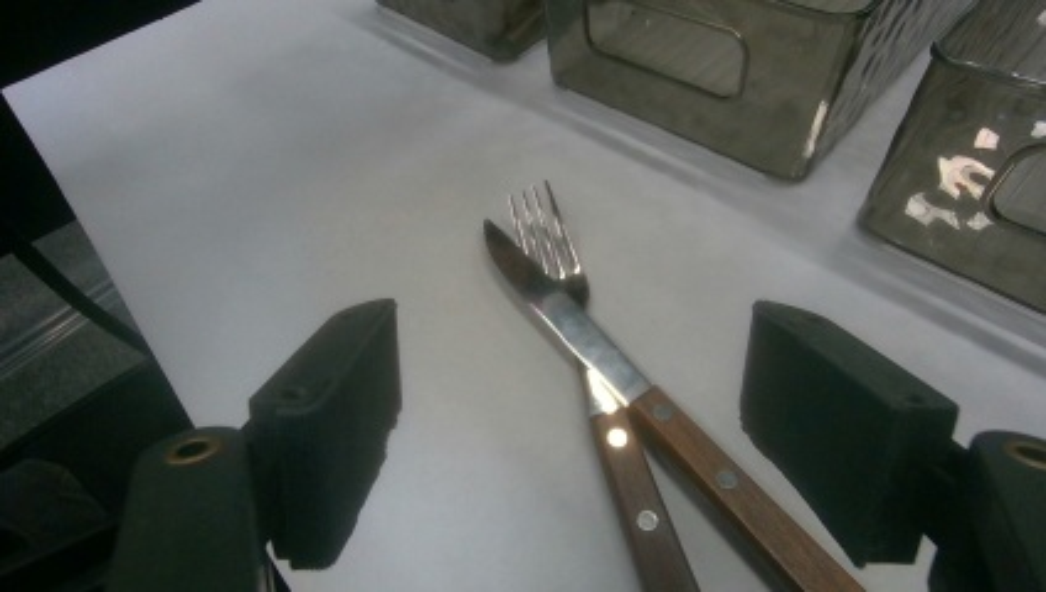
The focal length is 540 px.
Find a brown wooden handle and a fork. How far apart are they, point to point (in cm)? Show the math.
Brown wooden handle: pixel (793, 548), depth: about 14.7 cm
Fork: pixel (543, 238), depth: about 24.1 cm
Gap in the image plane: about 11.6 cm
Depth gap = 24.1 - 14.7 = 9.4 cm
Distance = sqrt(gap in the image plane^2 + depth gap^2) = sqrt(11.6^2 + 9.4^2) = 14.9 cm
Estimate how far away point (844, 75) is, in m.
0.20
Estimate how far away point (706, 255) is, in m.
0.22
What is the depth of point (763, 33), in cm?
19.7
